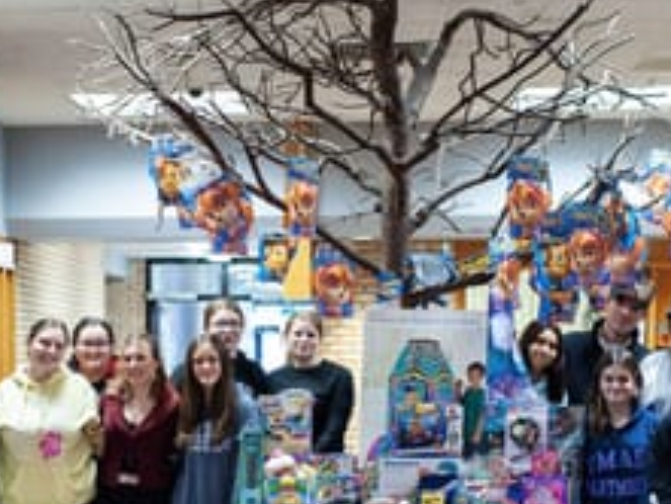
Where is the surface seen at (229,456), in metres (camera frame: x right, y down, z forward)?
(-0.41, 0.79, 5.11)

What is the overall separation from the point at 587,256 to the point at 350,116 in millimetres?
5467

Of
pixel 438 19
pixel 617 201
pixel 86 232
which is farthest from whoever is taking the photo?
pixel 86 232

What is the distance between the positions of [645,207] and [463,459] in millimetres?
1311

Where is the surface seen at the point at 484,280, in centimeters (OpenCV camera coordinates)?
(56, 11, 498)

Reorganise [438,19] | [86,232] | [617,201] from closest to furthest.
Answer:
[617,201]
[438,19]
[86,232]

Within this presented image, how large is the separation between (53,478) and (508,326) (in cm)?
188

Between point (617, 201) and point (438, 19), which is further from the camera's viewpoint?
point (438, 19)

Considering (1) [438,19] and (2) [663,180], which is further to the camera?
(1) [438,19]

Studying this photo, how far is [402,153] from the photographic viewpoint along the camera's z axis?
473cm

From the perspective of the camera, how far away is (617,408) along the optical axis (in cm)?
489

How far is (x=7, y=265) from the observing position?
10659 mm

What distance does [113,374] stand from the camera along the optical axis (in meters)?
5.80

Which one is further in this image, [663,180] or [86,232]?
[86,232]

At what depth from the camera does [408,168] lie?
4660 mm

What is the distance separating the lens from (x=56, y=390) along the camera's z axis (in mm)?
5336

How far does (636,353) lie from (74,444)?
239cm

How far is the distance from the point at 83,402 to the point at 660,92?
4859 millimetres

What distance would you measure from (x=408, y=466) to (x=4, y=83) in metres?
5.21

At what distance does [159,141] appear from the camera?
15.8ft

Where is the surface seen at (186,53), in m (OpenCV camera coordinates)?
(-0.52, -0.69, 4.82)

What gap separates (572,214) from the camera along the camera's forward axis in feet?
15.7

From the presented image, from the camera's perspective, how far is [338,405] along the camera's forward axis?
5500 millimetres
